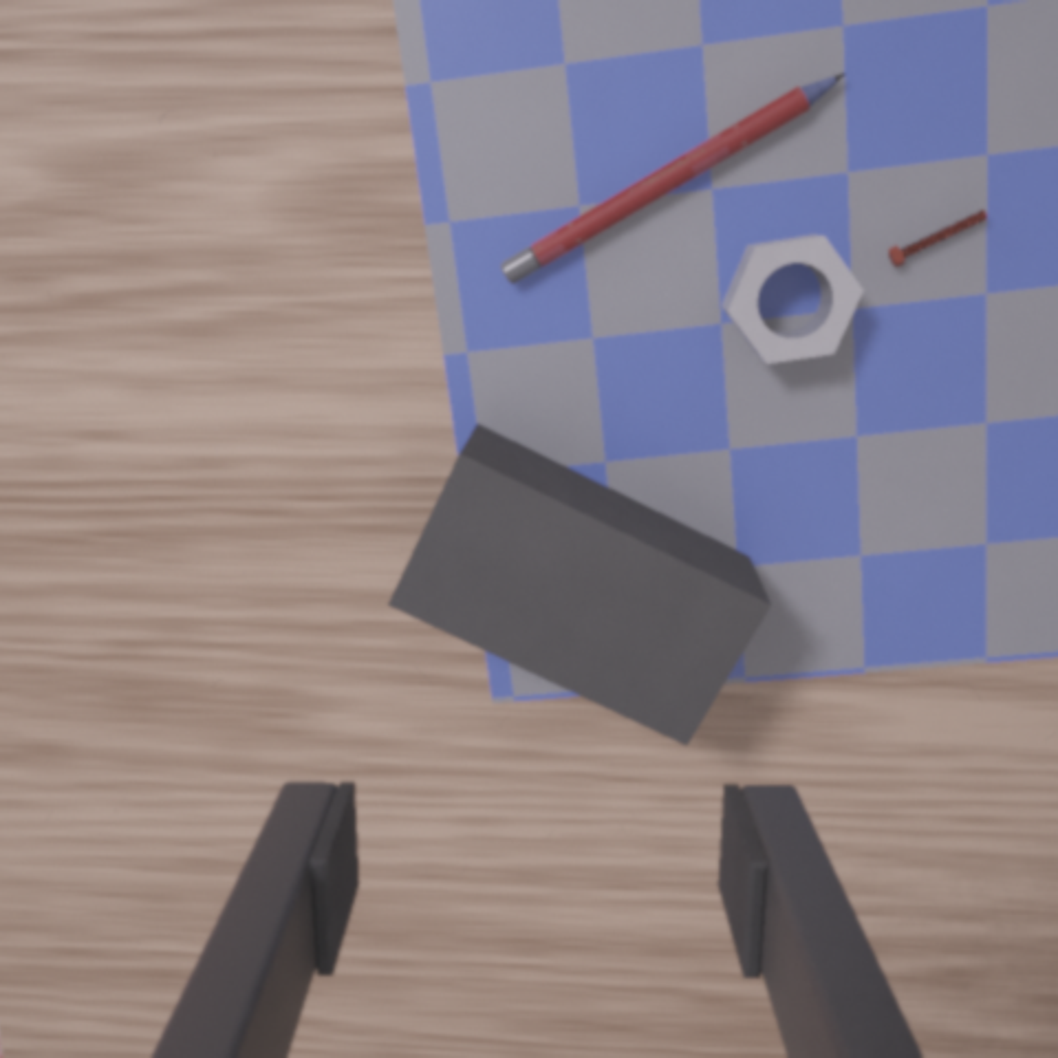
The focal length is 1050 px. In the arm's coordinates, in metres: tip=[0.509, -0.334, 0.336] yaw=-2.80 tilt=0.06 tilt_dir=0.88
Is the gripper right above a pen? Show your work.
Pen: pixel (666, 179)
Going straight down, the gripper lands at: (578, 425)
Gap right in the picture: about 0.028 m
Gap up in the picture: about 0.085 m
Picture right, in the arm's axes = (cos(yaw), sin(yaw)) = (cos(-2.80), sin(-2.80)) = (-0.942, -0.335)
Picture up, in the arm's axes = (-sin(yaw), cos(yaw)) = (0.335, -0.942)
Move = gap right * picture right + gap up * picture up = 0.028 * (-0.942, -0.335) + 0.085 * (0.335, -0.942) = (0.002, -0.089) m
Goal = tip + move = (0.509, -0.334) + (0.002, -0.089) = (0.511, -0.423) m
Distance to move = sqrt(0.002^2 + (-0.089)^2) = 0.089 m
Lined up (within 0.02 m)? 0.089 >= 0.02, so no
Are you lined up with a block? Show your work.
Block: pixel (583, 585)
Going straight down, the gripper lands at: (578, 425)
Gap right in the picture: about 0.003 m
Gap up in the picture: about -0.043 m
Picture right, in the arm's axes = (cos(yaw), sin(yaw)) = (cos(-2.80), sin(-2.80)) = (-0.942, -0.335)
Picture up, in the arm's axes = (-sin(yaw), cos(yaw)) = (0.335, -0.942)
Move = gap right * picture right + gap up * picture up = 0.003 * (-0.942, -0.335) + (-0.043) * (0.335, -0.942) = (-0.017, 0.040) m
Goal = tip + move = (0.509, -0.334) + (-0.017, 0.040) = (0.492, -0.294) m
Distance to move = sqrt((-0.017)^2 + 0.040^2) = 0.043 m
Lined up (within 0.02 m)? 0.043 >= 0.02, so no
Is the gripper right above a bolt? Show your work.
Bolt: pixel (933, 239)
Going straight down, the gripper lands at: (578, 425)
Gap right in the picture: about 0.119 m
Gap up in the picture: about 0.065 m
Picture right, in the arm's axes = (cos(yaw), sin(yaw)) = (cos(-2.80), sin(-2.80)) = (-0.942, -0.335)
Picture up, in the arm's axes = (-sin(yaw), cos(yaw)) = (0.335, -0.942)
Move = gap right * picture right + gap up * picture up = 0.119 * (-0.942, -0.335) + 0.065 * (0.335, -0.942) = (-0.090, -0.101) m
Goal = tip + move = (0.509, -0.334) + (-0.090, -0.101) = (0.419, -0.435) m
Distance to move = sqrt((-0.090)^2 + (-0.101)^2) = 0.135 m
Lined up (within 0.02 m)? 0.135 >= 0.02, so no
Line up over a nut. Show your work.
Nut: pixel (829, 307)
Going straight down, the gripper lands at: (578, 425)
Gap right in the picture: about 0.083 m
Gap up in the picture: about 0.044 m
Picture right, in the arm's axes = (cos(yaw), sin(yaw)) = (cos(-2.80), sin(-2.80)) = (-0.942, -0.335)
Picture up, in the arm's axes = (-sin(yaw), cos(yaw)) = (0.335, -0.942)
Move = gap right * picture right + gap up * picture up = 0.083 * (-0.942, -0.335) + 0.044 * (0.335, -0.942) = (-0.063, -0.069) m
Goal = tip + move = (0.509, -0.334) + (-0.063, -0.069) = (0.446, -0.403) m
Distance to move = sqrt((-0.063)^2 + (-0.069)^2) = 0.093 m
Already lined up (within 0.02 m)? 0.093 >= 0.02, so no
